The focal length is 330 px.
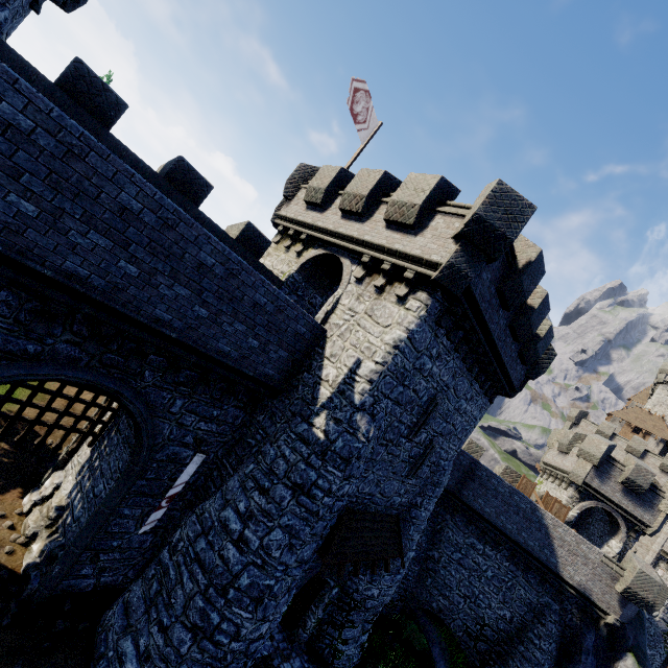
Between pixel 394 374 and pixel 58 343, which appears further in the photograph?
pixel 394 374

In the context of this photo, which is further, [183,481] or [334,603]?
[334,603]

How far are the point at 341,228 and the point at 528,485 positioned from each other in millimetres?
23146

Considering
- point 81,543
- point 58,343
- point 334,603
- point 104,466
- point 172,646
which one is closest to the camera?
point 58,343

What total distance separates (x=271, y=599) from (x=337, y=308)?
28.4ft

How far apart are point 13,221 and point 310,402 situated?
311 inches

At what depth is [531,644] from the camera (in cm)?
1897

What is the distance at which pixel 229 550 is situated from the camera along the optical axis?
8.89 m

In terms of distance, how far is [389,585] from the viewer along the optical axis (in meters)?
15.0

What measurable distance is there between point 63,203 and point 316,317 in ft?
24.4

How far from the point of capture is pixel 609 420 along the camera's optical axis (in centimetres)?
5019

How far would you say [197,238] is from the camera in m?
7.76

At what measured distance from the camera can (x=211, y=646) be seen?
8.46 metres

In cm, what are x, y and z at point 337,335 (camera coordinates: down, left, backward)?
(5, -12, -1120)

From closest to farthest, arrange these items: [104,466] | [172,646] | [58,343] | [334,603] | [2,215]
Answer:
[2,215] → [58,343] → [172,646] → [104,466] → [334,603]

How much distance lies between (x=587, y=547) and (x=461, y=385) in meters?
15.4

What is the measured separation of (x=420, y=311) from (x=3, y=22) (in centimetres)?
1167

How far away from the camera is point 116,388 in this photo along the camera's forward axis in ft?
27.1

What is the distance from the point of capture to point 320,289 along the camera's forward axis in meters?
15.3

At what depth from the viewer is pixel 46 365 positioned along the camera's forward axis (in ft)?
23.8

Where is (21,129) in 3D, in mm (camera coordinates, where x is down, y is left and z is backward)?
(-3324, 5093, -5441)

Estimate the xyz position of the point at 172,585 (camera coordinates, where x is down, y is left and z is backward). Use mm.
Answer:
(6893, 4428, -9172)

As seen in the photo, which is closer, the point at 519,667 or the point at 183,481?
the point at 183,481
